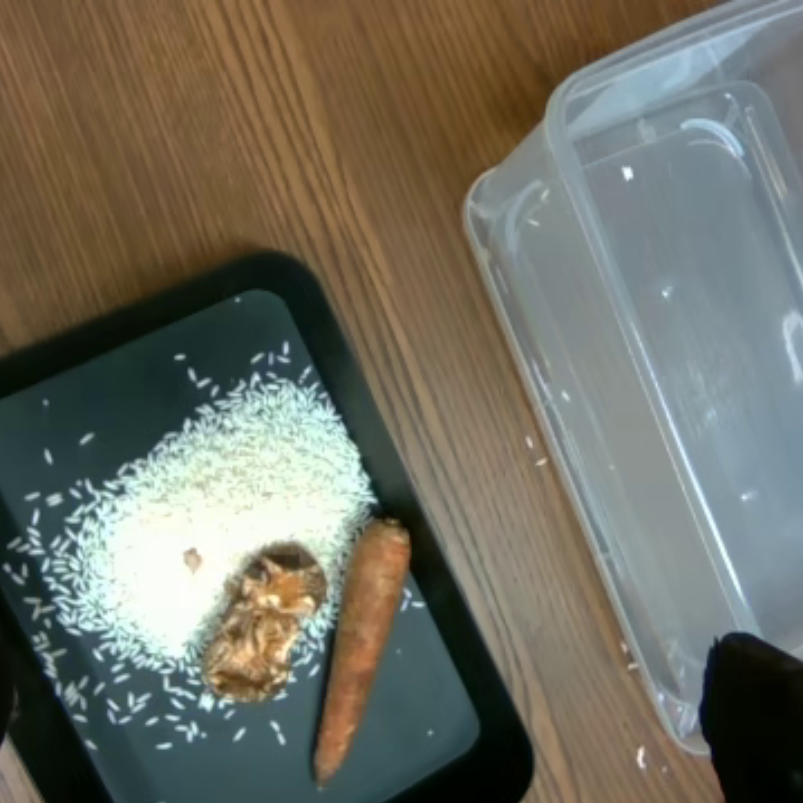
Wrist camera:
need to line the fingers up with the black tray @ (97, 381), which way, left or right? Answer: left
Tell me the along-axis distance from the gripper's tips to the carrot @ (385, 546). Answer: 19.3 centimeters
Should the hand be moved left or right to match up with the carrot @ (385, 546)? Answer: right
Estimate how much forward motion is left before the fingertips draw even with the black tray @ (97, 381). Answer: 22.2 centimeters
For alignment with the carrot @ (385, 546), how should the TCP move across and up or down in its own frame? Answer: right: 1.1 centimeters, down: 12.7 centimeters
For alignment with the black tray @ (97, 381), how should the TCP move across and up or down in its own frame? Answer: left: 11.6 centimeters, down: 5.9 centimeters
